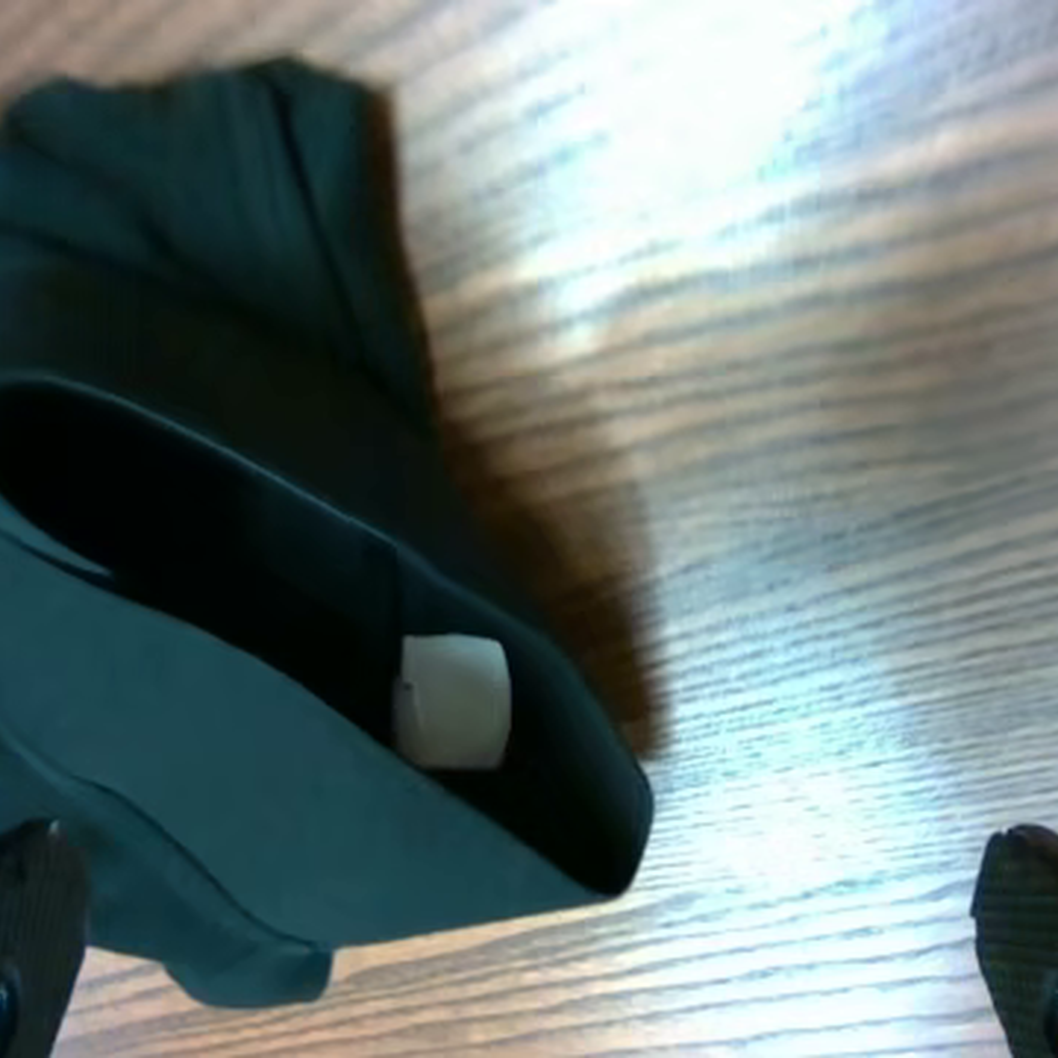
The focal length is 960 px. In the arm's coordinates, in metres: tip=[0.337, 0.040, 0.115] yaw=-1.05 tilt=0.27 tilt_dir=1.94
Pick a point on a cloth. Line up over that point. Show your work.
Cloth: at (57, 307)
Going straight down, the gripper lands at: (685, 474)
Offset right in the image ~ -0.118 m
Offset up in the image ~ 0.038 m
Image right, in the arm's axes = (cos(yaw), sin(yaw)) = (cos(-1.05), sin(-1.05)) = (0.498, -0.867)
Image up, in the arm's axes = (-sin(yaw), cos(yaw)) = (0.867, 0.498)
Move = offset right * image right + offset up * image up = -0.118 * (0.498, -0.867) + 0.038 * (0.867, 0.498) = (-0.026, 0.121) m
Target = tip + move = (0.337, 0.040) + (-0.026, 0.121) = (0.311, 0.161) m
Length of the move = sqrt((-0.026)**2 + 0.121**2) = 0.124 m
Lined up before moving (within 0.02 m)? 0.124 >= 0.02, so no
